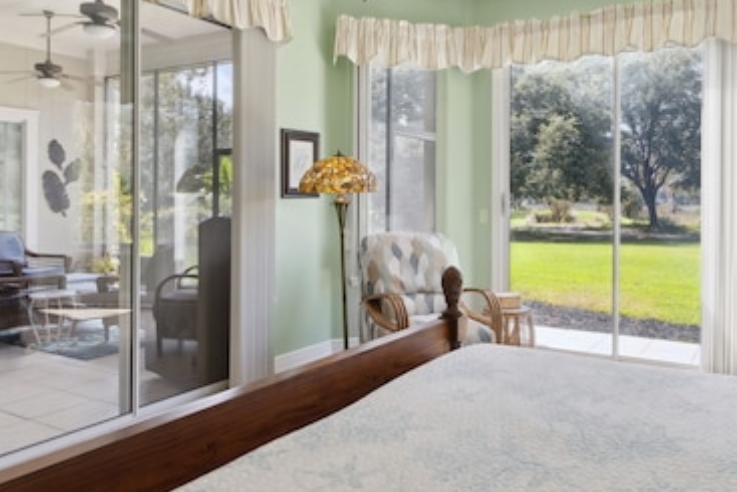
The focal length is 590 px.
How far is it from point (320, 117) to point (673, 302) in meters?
2.82

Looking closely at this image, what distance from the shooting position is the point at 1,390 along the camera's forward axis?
2.82 metres

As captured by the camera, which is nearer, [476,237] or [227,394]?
[227,394]

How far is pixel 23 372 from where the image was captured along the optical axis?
2890 millimetres

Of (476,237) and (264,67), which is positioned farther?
(476,237)

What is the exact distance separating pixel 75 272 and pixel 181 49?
135 centimetres

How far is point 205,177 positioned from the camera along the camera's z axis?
3.61 meters

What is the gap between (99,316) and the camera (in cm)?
319

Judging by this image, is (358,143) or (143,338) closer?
(143,338)

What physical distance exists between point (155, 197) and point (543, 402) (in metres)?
2.54

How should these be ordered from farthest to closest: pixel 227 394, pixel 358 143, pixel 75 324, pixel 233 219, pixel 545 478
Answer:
pixel 358 143 → pixel 233 219 → pixel 75 324 → pixel 227 394 → pixel 545 478

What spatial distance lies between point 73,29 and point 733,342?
13.4 feet

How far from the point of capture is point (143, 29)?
10.6 feet

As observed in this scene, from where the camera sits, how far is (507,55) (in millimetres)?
4177

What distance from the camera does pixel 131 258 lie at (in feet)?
10.7

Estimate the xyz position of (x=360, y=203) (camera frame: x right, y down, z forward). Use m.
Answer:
(-0.04, -0.32, 4.37)

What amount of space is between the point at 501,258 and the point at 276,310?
1735mm

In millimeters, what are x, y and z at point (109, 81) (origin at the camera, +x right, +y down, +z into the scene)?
(-1281, -838, 3102)

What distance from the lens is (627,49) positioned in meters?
3.71

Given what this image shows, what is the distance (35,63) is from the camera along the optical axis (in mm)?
2822

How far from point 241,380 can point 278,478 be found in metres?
2.72

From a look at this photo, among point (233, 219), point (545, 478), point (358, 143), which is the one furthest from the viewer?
point (358, 143)

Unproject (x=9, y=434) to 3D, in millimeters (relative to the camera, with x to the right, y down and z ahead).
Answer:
(-1526, 803, 2825)
